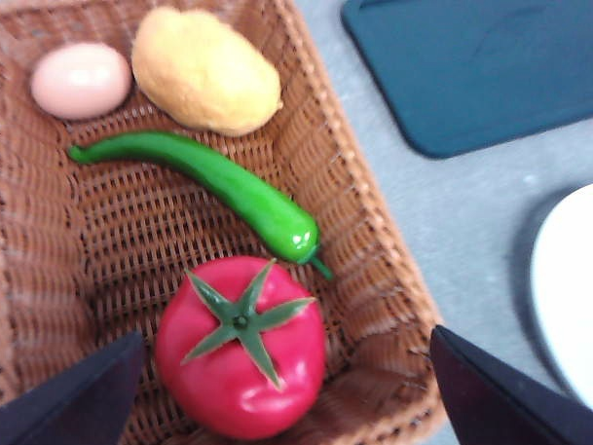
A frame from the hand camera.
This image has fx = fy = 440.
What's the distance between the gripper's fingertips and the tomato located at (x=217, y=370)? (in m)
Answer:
Around 0.07 metres.
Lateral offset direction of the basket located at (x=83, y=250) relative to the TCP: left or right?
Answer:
Left.
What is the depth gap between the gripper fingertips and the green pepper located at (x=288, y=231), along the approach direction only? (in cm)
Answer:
Around 13 centimetres.
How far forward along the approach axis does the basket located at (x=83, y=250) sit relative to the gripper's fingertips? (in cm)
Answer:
Around 13 centimetres.
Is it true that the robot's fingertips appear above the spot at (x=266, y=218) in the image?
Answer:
No.
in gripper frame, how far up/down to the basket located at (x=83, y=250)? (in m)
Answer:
Down by 0.03 metres.
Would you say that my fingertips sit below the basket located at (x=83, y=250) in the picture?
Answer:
Yes.
